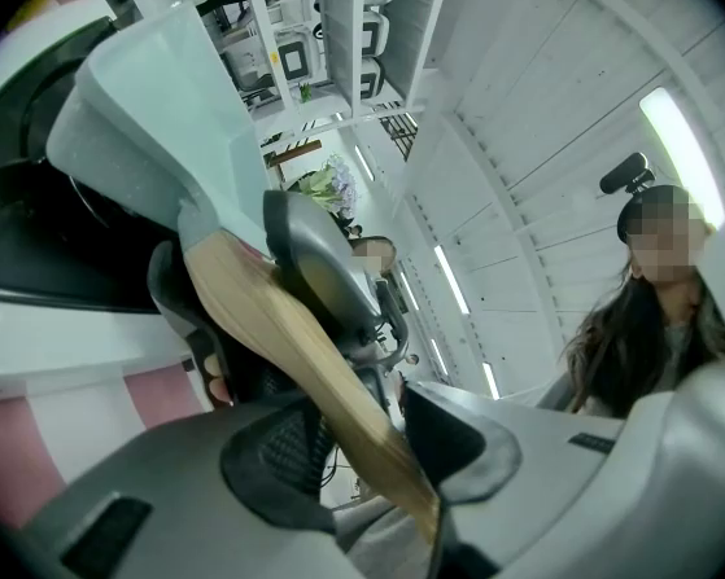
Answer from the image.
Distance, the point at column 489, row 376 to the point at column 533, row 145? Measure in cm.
About 336.3 cm
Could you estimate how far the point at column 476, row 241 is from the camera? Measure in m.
About 2.485 m
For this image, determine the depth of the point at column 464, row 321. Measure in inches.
About 140.4 in
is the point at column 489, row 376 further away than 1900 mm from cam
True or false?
True
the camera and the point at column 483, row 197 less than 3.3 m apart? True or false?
True
